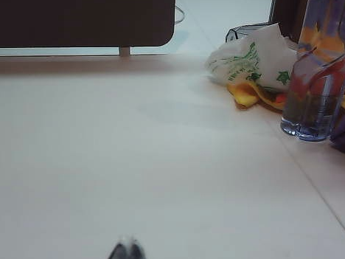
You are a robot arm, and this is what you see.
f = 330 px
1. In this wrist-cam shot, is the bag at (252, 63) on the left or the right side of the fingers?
The answer is right.
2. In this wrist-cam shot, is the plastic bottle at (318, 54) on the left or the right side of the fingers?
The answer is right.
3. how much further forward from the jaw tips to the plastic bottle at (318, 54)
28.0 cm.
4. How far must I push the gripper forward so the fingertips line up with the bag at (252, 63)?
About 39.5 cm along the axis.
